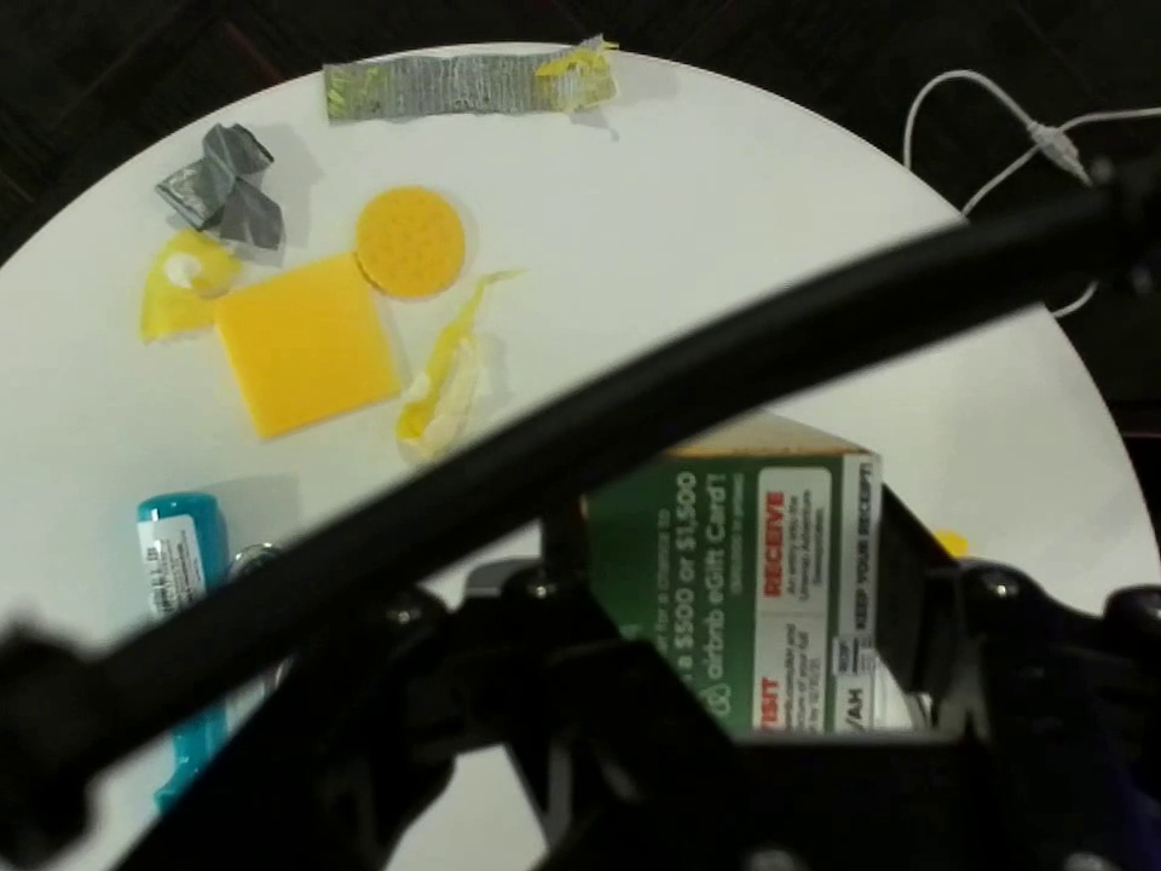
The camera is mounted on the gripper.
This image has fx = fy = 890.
Input: Is the 2 centimeters opening of the gripper wide enough for the yellow disc? True or false?
Output: false
Input: Toward the yellow disc seen at <411, 242>, how far does the yellow square seen at <307, 345> need to go in each camera direction: left/right, up/down, forward/back?
Output: right 4.4 centimeters, up 4.5 centimeters and forward 0.4 centimeters
